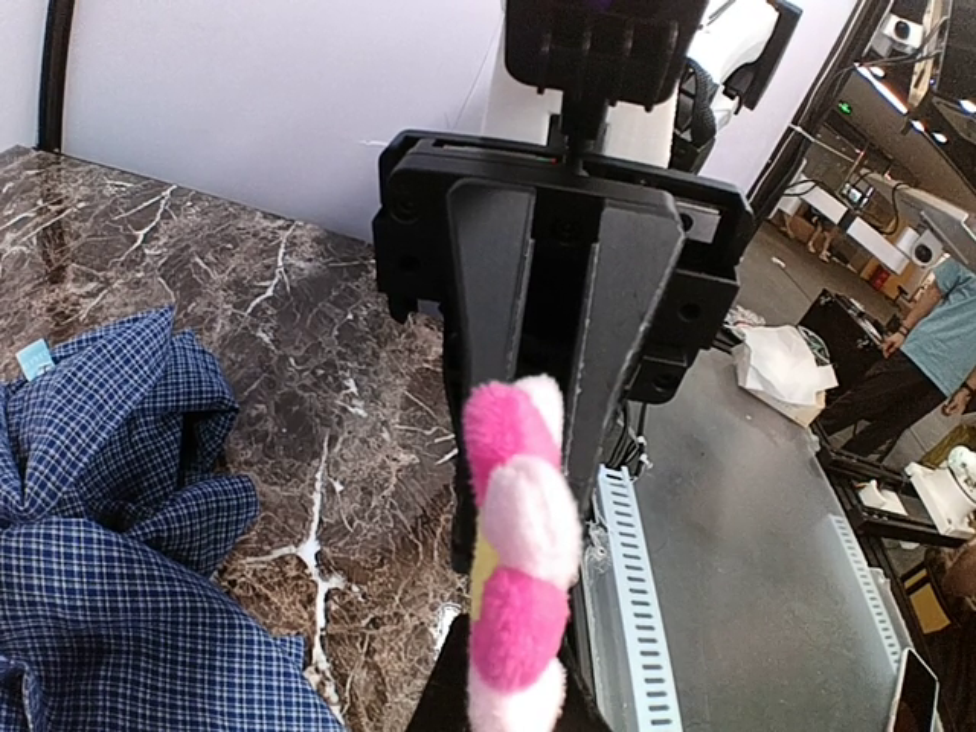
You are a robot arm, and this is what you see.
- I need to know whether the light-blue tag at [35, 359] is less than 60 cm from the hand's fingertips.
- yes
